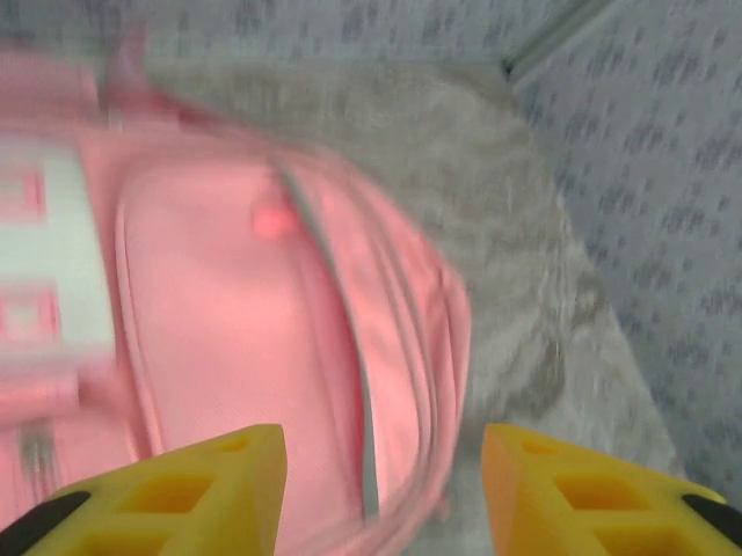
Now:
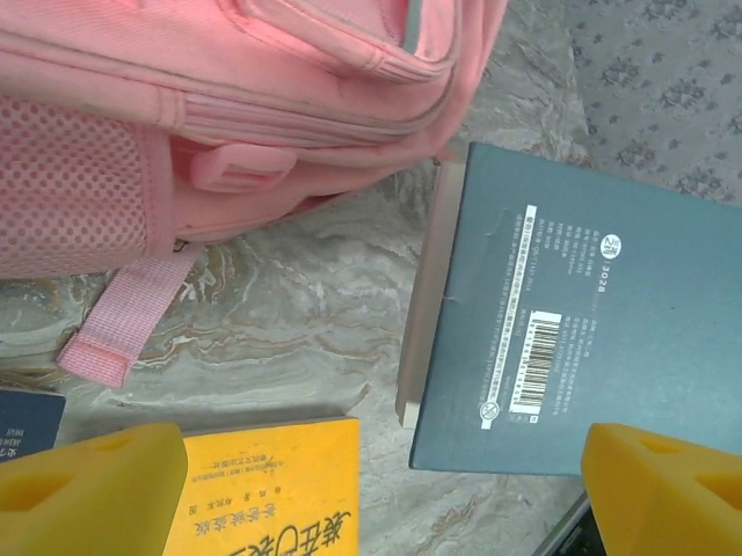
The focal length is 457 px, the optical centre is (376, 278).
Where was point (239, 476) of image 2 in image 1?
out of view
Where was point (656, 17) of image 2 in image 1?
[638, 149]
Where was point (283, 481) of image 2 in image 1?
out of view
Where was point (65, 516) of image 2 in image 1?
on the gripper
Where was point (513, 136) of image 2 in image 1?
[508, 334]
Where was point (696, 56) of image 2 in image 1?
[686, 183]
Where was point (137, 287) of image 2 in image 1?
out of view
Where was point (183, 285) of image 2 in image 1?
out of view
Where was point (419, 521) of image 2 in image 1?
out of view
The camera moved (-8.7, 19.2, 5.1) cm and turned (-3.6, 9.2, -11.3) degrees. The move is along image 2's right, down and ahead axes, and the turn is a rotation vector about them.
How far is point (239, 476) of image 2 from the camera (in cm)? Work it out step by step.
Same point in image 1: out of view, so can't triangulate
Depth ≈ 21.1 cm
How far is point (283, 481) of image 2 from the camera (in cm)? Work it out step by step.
Same point in image 1: out of view, so can't triangulate
Depth ≈ 22.7 cm
